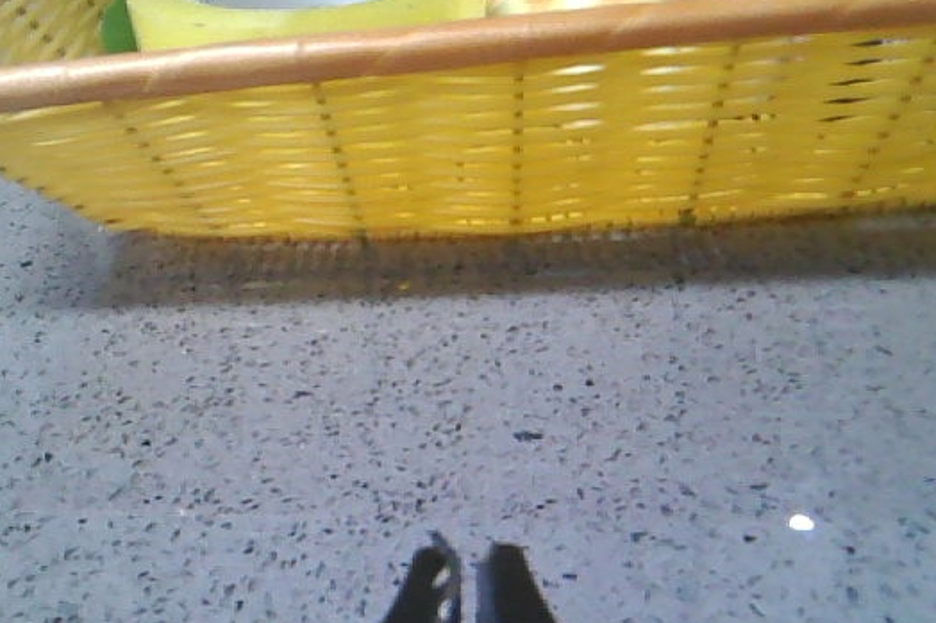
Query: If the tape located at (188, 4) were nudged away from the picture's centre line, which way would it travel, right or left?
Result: left
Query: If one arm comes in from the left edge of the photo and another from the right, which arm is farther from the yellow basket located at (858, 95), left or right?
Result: left
